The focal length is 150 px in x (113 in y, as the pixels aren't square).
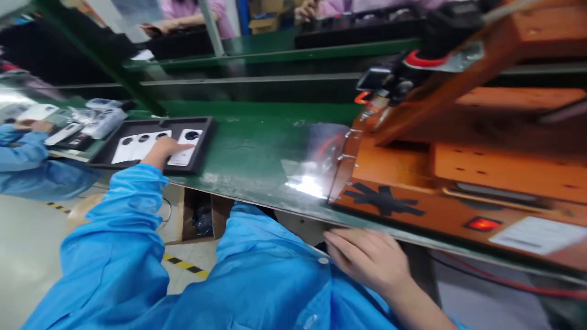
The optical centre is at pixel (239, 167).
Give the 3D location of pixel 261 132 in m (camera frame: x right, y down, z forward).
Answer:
(0.072, -0.155, 0.491)

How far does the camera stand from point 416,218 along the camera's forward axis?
25.4 cm

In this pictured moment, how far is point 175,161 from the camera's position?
481mm

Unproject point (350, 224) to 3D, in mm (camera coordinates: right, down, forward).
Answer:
(242, 168, 322)

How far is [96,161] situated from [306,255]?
30.96 inches

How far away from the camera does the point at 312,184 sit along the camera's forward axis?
0.491 meters

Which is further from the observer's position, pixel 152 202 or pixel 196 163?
pixel 196 163

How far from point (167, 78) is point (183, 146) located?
130.5 cm

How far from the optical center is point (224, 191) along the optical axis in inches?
16.31

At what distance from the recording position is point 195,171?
44.3 cm

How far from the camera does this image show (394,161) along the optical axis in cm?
26.8

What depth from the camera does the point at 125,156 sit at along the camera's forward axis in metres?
0.554

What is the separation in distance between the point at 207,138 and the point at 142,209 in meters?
0.331

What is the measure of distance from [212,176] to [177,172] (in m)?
0.106

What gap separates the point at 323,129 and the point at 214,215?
25.30 inches

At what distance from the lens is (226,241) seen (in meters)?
0.500

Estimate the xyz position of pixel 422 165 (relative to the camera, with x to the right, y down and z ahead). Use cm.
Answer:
(31.3, -0.4, 25.2)

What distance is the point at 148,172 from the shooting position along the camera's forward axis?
32.1 cm

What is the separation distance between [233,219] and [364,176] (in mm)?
432
